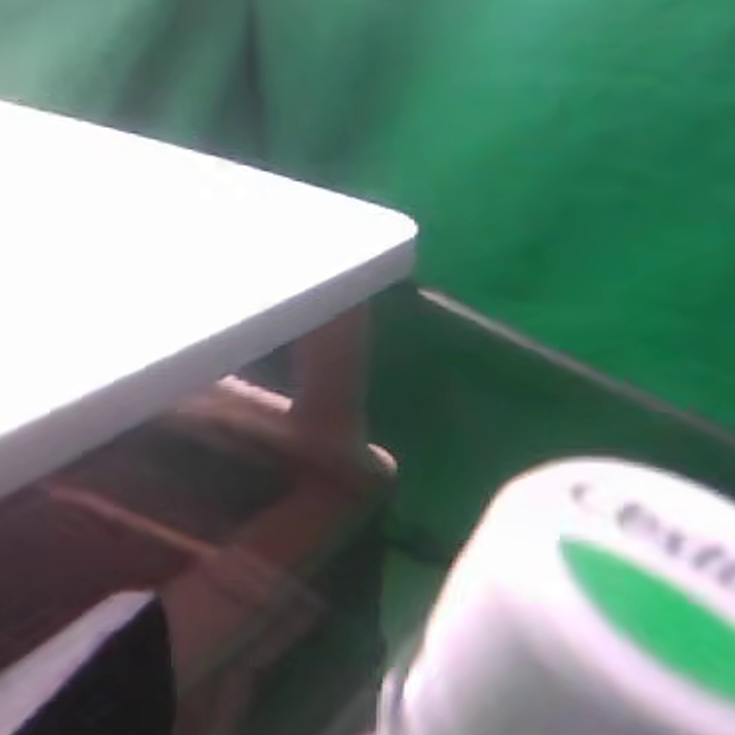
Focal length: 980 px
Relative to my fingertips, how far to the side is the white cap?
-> 0.4 in right.
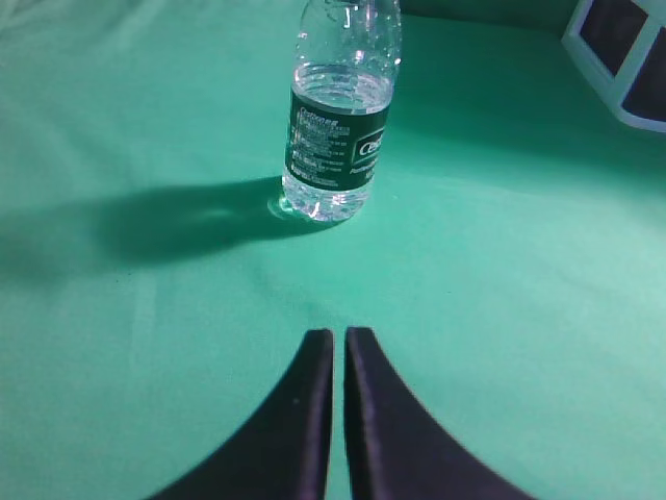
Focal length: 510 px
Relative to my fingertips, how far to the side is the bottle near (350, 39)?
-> 0.2 in right.
